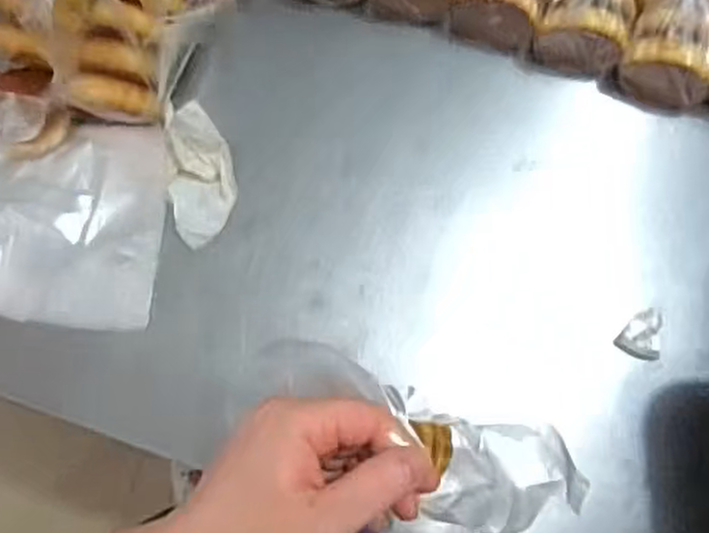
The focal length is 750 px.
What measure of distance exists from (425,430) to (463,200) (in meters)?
0.21

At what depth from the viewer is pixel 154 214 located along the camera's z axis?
0.65 meters

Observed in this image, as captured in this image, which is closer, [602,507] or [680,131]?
[602,507]

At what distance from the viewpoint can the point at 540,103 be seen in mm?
675

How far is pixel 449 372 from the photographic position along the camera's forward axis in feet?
2.06

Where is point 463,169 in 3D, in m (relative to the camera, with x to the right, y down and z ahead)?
(0.098, -0.088, 0.668)

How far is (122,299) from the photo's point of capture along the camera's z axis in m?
0.63

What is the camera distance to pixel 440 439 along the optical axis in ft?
1.88

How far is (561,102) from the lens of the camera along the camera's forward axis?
0.68 meters

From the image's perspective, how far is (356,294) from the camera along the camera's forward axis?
642mm

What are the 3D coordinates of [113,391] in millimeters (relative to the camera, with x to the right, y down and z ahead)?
(-195, 100, 620)

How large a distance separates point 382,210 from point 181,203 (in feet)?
0.58

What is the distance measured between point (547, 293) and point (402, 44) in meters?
0.27

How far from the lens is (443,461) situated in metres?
0.57

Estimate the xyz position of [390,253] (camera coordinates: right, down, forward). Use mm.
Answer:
(31, -13, 651)

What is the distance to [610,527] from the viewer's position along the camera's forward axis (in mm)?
600

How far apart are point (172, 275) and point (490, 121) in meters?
0.31

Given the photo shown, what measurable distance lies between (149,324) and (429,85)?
0.33 m

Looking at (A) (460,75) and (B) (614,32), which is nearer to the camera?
(B) (614,32)

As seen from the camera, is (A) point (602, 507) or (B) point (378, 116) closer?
(A) point (602, 507)

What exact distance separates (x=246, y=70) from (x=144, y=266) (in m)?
0.21
